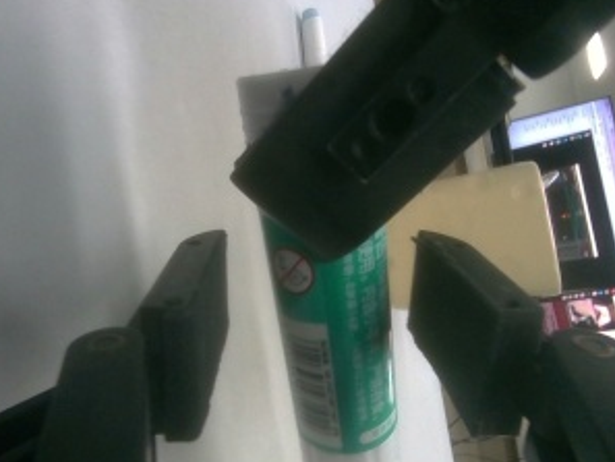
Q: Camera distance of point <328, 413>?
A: The depth is 0.098 m.
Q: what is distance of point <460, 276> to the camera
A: The camera is 0.078 m from point <460, 276>.
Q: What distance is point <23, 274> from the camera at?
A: About 0.086 m.
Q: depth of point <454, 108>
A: The depth is 0.065 m.
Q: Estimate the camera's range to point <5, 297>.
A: Somewhere near 0.081 m.
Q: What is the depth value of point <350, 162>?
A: Point <350, 162> sits about 0.069 m away.
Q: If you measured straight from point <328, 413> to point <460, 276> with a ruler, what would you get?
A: About 0.043 m.
